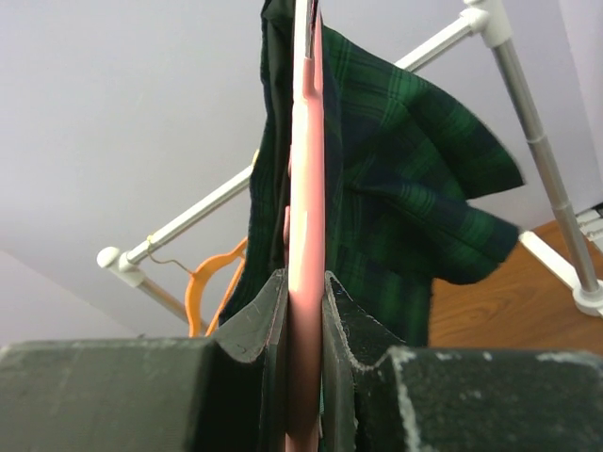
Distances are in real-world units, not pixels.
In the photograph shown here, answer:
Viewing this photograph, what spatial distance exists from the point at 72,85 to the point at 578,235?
0.827 metres

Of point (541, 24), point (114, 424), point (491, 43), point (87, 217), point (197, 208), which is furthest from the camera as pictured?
point (87, 217)

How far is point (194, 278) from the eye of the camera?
52.2 centimetres

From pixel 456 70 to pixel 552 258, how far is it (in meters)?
0.408

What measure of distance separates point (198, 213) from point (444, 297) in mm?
593

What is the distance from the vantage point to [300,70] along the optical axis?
0.465ft

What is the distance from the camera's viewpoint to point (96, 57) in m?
0.581

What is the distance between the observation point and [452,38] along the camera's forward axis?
0.364 metres

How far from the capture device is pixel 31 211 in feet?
2.582

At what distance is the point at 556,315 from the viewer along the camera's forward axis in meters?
0.658

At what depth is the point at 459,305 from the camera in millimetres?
787

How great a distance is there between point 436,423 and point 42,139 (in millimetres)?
839

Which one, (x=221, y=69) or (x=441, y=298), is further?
(x=441, y=298)

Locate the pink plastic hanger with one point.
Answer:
(302, 236)

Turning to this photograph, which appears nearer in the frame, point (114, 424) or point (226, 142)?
point (114, 424)

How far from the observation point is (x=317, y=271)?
0.121 metres

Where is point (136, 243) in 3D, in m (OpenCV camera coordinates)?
(-0.397, 0.027, 0.847)

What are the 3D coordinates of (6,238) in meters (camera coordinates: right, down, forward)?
(-0.696, 0.016, 0.841)
